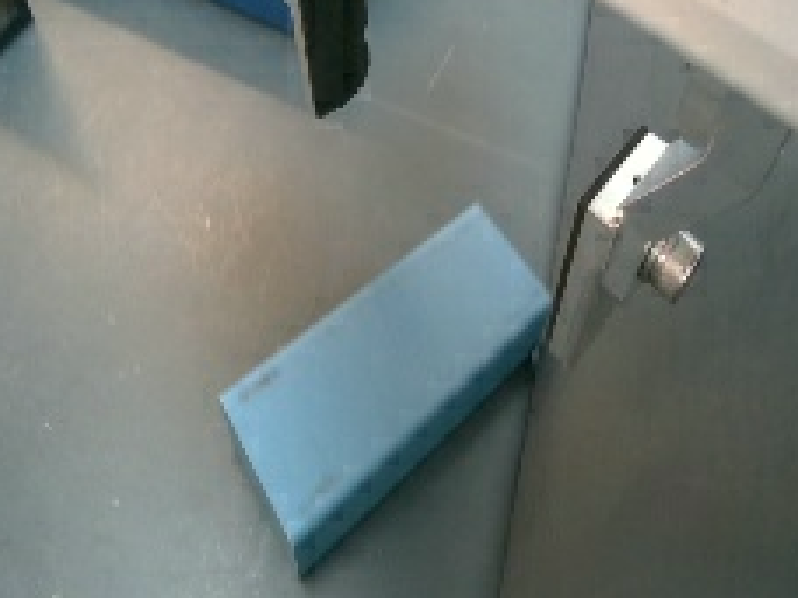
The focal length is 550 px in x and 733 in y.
Query: From the image, estimate how long the block at (337, 417) really is. No need to be exact.
Result: 98mm.
